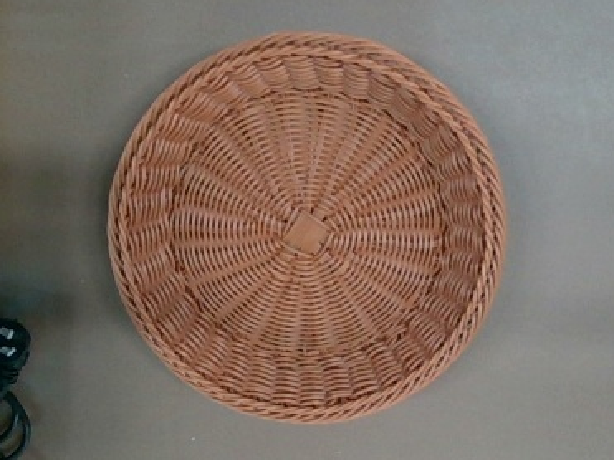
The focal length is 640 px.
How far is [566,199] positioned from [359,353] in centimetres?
20.7

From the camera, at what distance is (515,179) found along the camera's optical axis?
0.52 m

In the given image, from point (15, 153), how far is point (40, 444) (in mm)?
266

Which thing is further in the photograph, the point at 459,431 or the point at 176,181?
the point at 459,431

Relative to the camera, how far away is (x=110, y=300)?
1.787ft

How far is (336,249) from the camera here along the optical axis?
513 millimetres

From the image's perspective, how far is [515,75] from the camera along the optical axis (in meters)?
0.50

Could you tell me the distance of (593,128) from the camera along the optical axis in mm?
509

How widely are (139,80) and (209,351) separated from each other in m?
0.22

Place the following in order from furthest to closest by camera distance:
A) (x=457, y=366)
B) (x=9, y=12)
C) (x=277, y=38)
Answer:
1. (x=457, y=366)
2. (x=9, y=12)
3. (x=277, y=38)

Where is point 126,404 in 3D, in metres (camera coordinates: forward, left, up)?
(0.564, 0.163, -0.158)

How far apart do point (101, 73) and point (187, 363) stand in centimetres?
23.5

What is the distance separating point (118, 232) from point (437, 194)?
24.6 centimetres

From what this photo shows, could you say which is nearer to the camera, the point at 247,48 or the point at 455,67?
the point at 247,48

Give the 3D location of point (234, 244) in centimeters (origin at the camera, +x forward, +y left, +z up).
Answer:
(51.5, 5.8, -1.2)

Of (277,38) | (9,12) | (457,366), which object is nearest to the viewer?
(277,38)

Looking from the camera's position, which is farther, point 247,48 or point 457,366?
point 457,366

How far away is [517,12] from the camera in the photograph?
49.4cm

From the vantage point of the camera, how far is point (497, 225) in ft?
1.53

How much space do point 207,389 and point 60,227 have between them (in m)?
0.18

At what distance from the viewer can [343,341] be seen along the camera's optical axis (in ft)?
1.75

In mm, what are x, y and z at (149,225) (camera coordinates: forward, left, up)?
(499, 122, 3)

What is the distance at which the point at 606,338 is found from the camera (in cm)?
54.4
